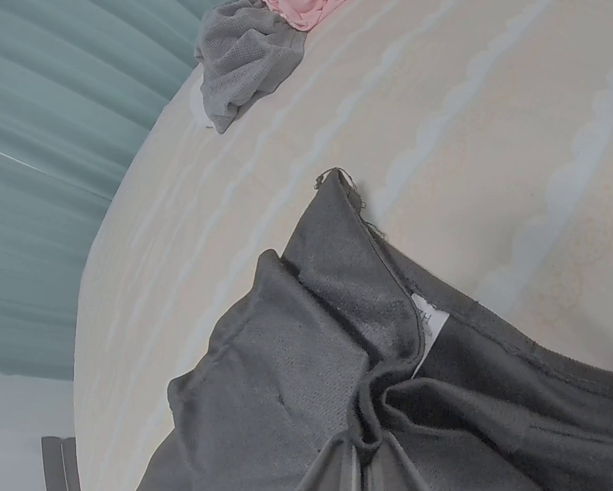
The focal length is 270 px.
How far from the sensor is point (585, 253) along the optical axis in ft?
0.230

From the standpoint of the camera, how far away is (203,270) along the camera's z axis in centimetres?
23.9

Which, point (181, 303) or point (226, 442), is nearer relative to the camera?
point (226, 442)

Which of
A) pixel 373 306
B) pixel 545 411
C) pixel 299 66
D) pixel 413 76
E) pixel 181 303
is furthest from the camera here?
pixel 299 66

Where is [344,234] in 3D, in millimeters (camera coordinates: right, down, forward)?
(17, -5, 122)

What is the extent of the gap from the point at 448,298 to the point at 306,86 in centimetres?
23.9

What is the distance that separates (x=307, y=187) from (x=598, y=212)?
0.531 ft

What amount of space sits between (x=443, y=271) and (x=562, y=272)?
0.162 ft

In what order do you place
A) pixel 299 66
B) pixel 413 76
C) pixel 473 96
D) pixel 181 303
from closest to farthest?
1. pixel 473 96
2. pixel 413 76
3. pixel 181 303
4. pixel 299 66

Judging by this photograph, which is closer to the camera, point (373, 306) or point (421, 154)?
point (373, 306)

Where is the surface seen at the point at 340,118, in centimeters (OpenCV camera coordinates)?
(2.3, -9.3, 19.2)

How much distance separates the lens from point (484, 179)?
0.356 feet

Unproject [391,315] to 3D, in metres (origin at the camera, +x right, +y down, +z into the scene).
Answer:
(0.034, 0.028, 0.102)

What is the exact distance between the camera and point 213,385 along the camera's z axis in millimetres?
159

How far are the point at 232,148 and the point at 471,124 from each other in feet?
0.802

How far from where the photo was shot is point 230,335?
0.164 m

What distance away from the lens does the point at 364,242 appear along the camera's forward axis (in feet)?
0.378

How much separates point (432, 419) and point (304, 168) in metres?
0.172

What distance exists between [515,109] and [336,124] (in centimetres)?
11.8

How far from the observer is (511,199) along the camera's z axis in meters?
0.097

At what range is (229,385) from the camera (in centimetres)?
15.0

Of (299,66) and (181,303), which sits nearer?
(181,303)

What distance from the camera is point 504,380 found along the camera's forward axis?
0.071m
